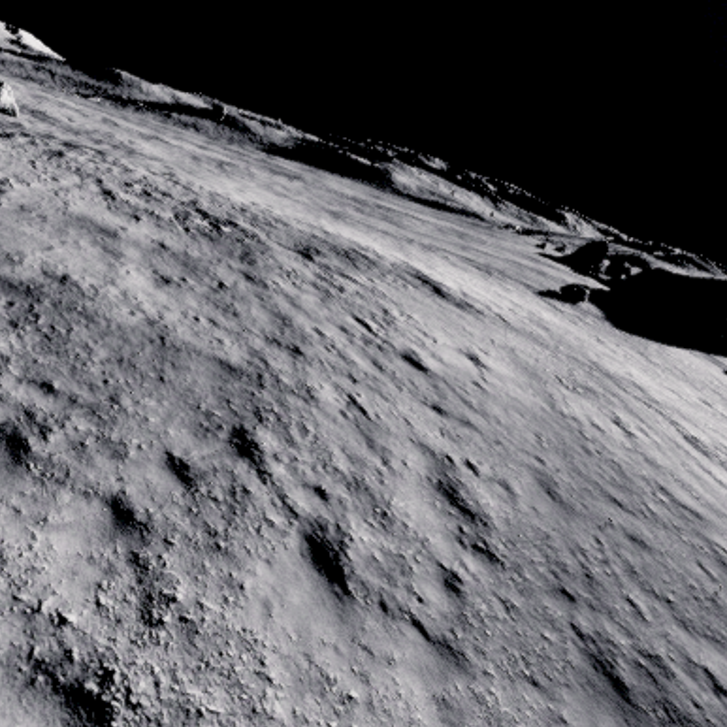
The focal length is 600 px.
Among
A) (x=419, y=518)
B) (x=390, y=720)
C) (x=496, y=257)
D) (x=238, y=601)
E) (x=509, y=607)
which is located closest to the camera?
(x=390, y=720)

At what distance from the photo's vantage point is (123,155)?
3602 centimetres

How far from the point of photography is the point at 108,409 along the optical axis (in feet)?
30.1

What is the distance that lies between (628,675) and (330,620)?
4.39m

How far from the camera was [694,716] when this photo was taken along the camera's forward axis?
8.30m

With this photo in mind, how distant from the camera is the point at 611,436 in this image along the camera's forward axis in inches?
655

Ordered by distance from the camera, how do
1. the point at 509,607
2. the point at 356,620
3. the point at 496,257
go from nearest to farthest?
1. the point at 356,620
2. the point at 509,607
3. the point at 496,257

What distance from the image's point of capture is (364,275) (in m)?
22.5

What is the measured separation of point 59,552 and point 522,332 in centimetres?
2096

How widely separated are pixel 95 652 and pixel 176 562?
133cm

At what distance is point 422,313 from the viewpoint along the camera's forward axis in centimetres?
2043

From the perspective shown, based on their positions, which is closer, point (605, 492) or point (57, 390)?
point (57, 390)

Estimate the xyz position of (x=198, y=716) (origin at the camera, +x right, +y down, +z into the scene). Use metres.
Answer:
(-1.43, 3.11, 5.92)

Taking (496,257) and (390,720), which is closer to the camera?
(390,720)

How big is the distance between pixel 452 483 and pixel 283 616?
4599 millimetres

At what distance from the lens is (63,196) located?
18239 millimetres

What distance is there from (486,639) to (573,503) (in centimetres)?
470

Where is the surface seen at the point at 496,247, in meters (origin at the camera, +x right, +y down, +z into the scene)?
(16.80, -14.69, 73.06)

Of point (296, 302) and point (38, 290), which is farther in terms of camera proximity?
point (296, 302)

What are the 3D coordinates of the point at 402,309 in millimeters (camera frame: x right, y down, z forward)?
(1353, -1860, 19875)

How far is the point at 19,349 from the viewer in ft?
31.6

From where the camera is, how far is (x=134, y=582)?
686 cm

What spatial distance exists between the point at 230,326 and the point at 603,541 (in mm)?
8616
